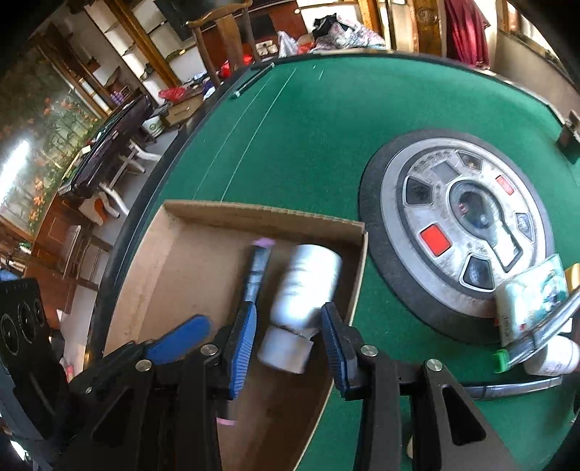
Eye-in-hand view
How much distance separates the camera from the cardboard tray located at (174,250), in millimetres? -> approx. 225 mm
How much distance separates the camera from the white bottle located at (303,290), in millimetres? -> approx. 132 mm
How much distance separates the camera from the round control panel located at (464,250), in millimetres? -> approx. 137 mm
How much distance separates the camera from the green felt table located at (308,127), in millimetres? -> approx. 249 mm
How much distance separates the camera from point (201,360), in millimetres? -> approx. 70 mm
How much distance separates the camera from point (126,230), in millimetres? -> approx. 281 mm
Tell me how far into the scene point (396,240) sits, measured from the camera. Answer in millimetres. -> approx. 161 mm
